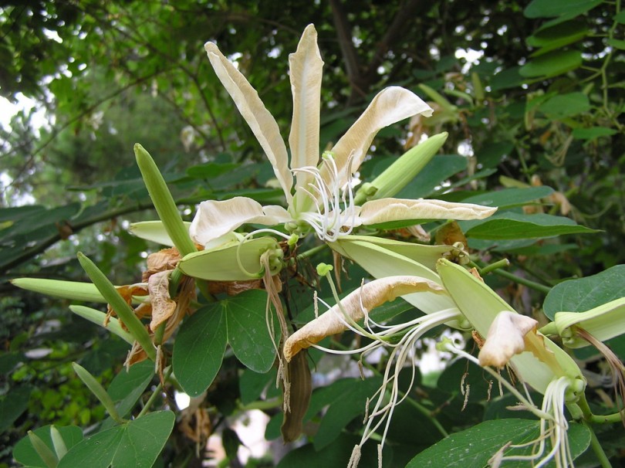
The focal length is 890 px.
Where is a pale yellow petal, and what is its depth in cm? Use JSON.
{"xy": [305, 103], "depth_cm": 32.4}
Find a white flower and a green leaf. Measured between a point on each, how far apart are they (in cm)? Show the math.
White flower: pixel (305, 164), depth ≈ 33.6 cm
Green leaf: pixel (521, 227), depth ≈ 34.6 cm
Gap across the image ≈ 8.7 cm
Depth gap = 34.6 - 33.6 = 1.0 cm
Straight-line distance = √(gap across the image² + depth gap²) = √(8.7² + 1.0²) = 8.8 cm
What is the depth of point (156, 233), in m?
0.346
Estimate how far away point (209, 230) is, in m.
0.303
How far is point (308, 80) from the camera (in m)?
0.322
